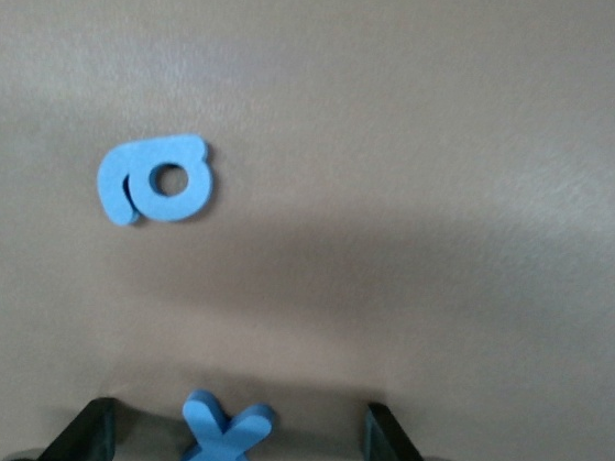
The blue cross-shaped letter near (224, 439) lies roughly 2.8 centimetres from the fingertips.
